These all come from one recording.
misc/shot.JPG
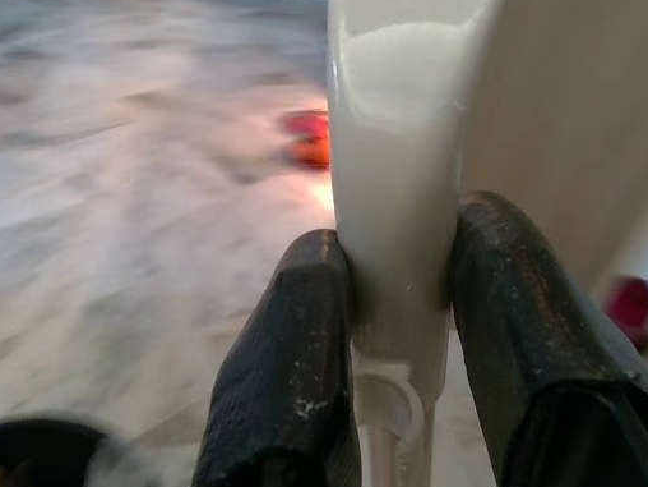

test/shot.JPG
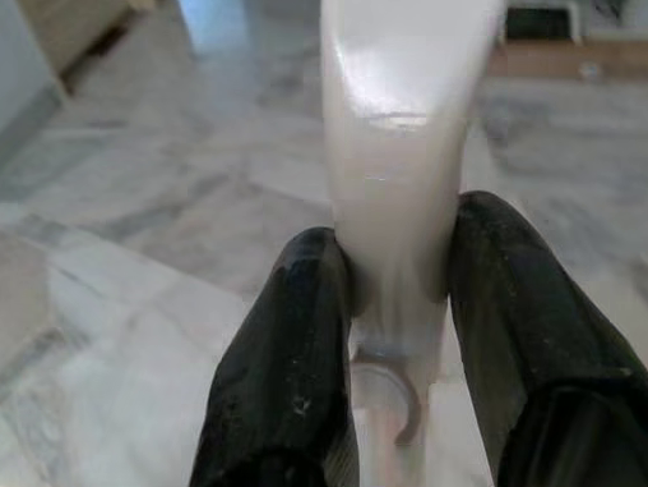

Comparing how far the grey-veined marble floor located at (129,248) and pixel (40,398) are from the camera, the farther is the grey-veined marble floor located at (129,248).
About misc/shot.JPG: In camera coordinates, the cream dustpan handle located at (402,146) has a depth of seven centimetres.
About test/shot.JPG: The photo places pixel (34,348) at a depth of ninety-five centimetres.
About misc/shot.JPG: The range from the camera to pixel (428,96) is seven centimetres.
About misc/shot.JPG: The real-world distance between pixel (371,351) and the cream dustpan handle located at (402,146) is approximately four centimetres.
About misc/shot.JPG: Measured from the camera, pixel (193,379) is ninety-three centimetres away.
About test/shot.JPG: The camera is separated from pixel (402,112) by seven centimetres.
